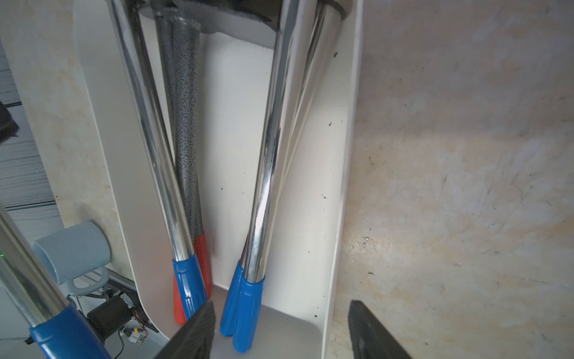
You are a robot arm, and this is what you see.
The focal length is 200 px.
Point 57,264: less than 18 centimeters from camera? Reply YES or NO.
NO
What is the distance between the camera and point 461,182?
That's 15.7 centimeters.
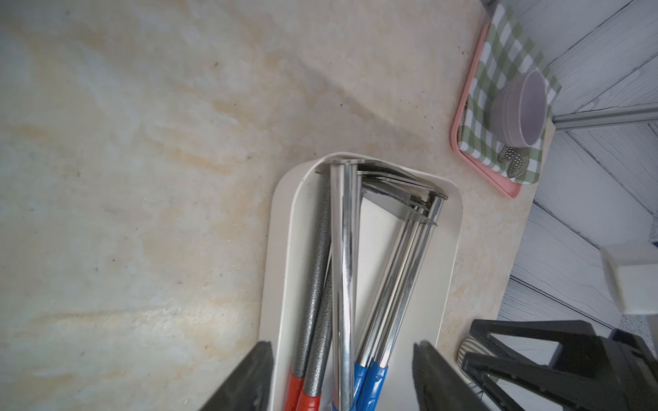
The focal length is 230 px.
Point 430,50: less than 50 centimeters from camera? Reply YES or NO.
YES
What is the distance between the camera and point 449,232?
That's 32.0 centimeters.
